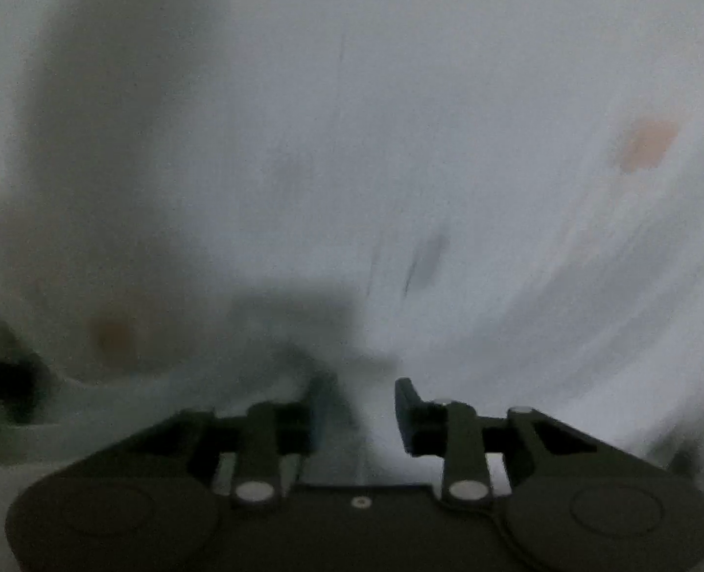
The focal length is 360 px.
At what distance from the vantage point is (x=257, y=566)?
0.04 m

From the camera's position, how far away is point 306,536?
45mm

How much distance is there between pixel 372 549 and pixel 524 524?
2.4cm

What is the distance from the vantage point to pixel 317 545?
43mm

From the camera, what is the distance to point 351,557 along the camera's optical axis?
4.1 centimetres

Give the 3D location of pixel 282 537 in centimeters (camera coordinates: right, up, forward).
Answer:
(-1.1, -3.7, 4.4)

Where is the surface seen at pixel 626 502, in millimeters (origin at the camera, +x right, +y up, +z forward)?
(48, -37, 41)

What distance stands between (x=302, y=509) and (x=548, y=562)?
4.0cm

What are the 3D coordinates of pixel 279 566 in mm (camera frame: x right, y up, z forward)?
(-10, -38, 38)

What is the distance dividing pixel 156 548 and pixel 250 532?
0.01 m

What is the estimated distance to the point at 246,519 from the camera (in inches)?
1.86

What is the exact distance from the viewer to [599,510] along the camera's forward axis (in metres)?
0.04

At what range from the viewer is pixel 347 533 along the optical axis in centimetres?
4.6

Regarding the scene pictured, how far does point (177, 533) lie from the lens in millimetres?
41

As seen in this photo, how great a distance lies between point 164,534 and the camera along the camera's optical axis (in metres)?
0.04
